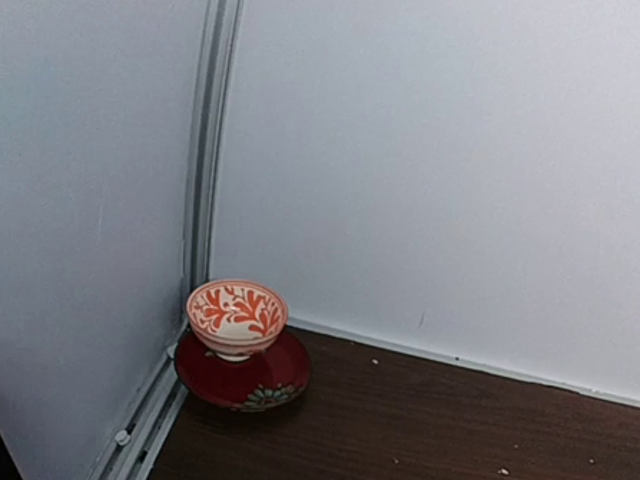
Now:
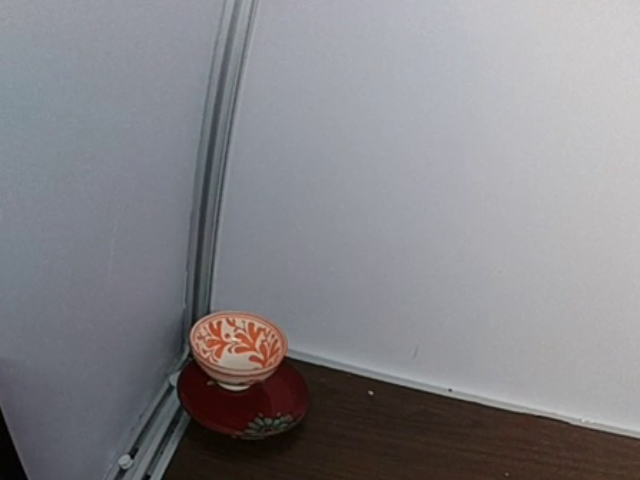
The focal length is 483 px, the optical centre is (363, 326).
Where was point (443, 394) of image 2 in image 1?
[450, 363]
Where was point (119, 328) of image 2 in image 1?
[111, 300]
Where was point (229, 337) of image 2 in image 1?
[228, 306]
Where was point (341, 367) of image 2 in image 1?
[344, 335]
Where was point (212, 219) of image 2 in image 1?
[208, 185]
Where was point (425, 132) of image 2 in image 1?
[429, 90]
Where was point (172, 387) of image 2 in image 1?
[170, 359]
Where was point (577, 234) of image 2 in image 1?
[588, 197]
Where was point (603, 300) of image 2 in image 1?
[615, 266]
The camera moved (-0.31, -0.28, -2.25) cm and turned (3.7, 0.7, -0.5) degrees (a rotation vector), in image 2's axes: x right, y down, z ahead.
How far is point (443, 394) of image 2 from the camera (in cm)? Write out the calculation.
In image 1: (450, 363)
Lens distortion: small
Without the rotation = (450, 363) rotated by (-3.7, -0.7, 0.5) degrees = (444, 395)
Shift in x = 444 - 443 = 1 px, too small to triangulate
Depth: about 67.1 cm
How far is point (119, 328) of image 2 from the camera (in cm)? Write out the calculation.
In image 1: (111, 300)
Lens distortion: too large to triangulate
Depth: about 43.8 cm
